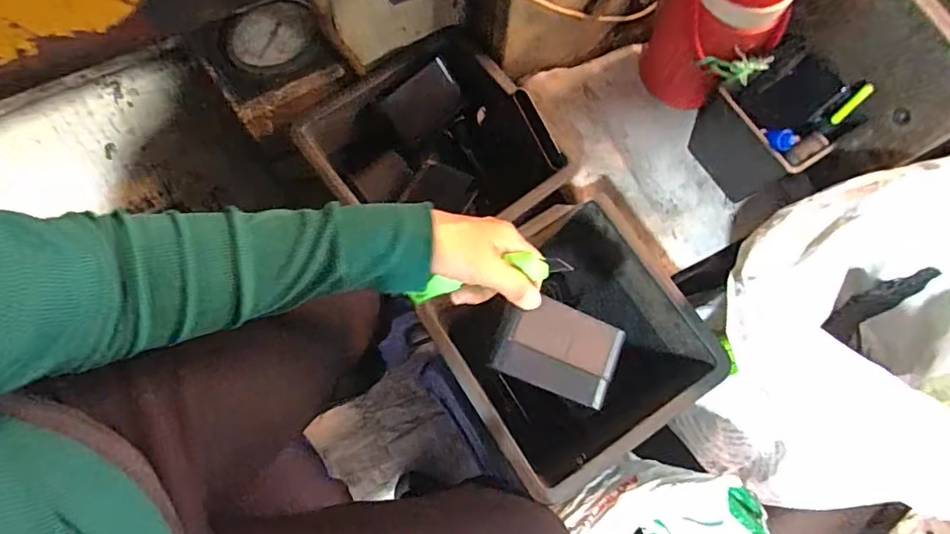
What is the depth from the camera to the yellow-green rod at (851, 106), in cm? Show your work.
Edge pixels: (831, 125), (873, 84)
Physical size across the line of sight ~ 6.5 cm
Apparent size = sqrt((873 - 831)**2 + (125 - 84)**2) = 59 px
Focal length ~ 530 px
Distance from the camera = focal length * physical size / apparent size = 530 * 6.5 / 59 = 58.4 cm
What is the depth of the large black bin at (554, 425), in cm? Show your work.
Edge pixels: (528, 221), (676, 416)
Physical size across the line of sight ~ 29.5 cm
Apparent size = sqrt((676 - 528)**2 + (416 - 221)**2) = 245 px
Distance from the camera = focal length * physical size / apparent size = 530 * 29.5 / 245 = 63.8 cm
